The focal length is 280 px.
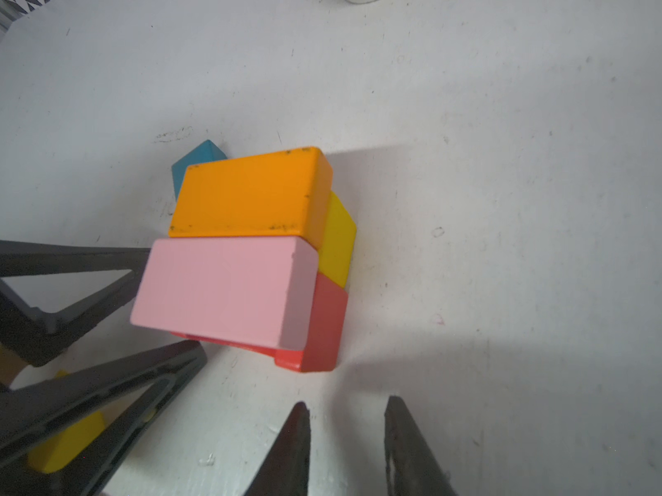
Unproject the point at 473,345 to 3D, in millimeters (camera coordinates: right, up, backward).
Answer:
(48, -31, -91)

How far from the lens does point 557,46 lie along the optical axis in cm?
11.6

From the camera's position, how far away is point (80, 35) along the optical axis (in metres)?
0.350

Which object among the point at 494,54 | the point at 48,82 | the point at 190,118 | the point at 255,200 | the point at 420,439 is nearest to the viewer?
the point at 420,439

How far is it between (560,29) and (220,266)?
0.162 metres

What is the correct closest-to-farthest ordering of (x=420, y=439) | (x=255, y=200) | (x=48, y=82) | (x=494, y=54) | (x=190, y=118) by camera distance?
(x=420, y=439) < (x=255, y=200) < (x=494, y=54) < (x=190, y=118) < (x=48, y=82)

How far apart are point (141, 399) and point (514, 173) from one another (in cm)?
16.6

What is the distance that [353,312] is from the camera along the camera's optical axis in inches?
4.32

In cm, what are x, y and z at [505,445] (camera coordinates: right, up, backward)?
(5.3, -5.6, -7.9)

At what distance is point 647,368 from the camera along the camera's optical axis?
72mm

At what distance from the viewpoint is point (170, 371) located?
0.107 m

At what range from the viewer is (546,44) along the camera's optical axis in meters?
0.118

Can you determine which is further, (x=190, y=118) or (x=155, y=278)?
(x=190, y=118)

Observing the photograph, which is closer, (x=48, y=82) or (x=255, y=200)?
(x=255, y=200)

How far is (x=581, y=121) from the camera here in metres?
0.102

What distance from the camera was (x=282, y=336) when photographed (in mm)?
73

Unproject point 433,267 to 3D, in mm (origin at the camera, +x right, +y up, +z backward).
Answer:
(40, -7, -104)

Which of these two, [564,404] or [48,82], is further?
[48,82]

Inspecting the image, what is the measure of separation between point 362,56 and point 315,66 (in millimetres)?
29

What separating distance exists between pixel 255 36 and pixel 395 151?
148 millimetres

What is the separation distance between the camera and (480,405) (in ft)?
0.276

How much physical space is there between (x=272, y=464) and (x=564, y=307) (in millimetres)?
96

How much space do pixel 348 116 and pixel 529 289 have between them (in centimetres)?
11.0
